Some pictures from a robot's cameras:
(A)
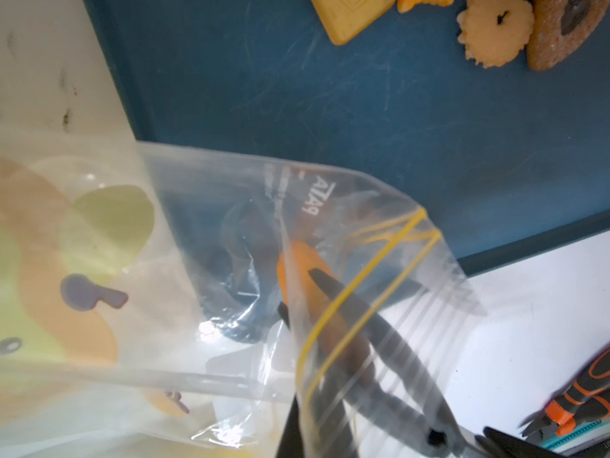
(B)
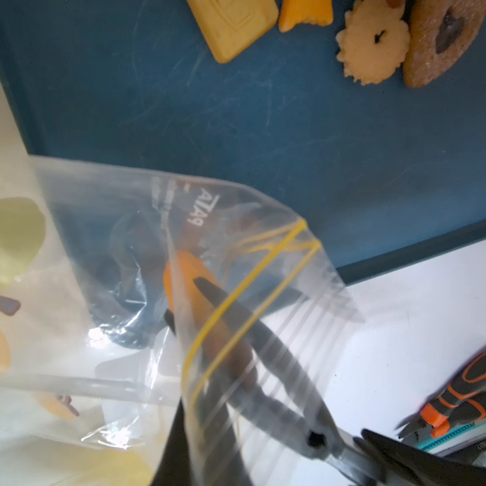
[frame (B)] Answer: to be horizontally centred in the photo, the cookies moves left.
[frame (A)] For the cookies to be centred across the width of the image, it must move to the left.
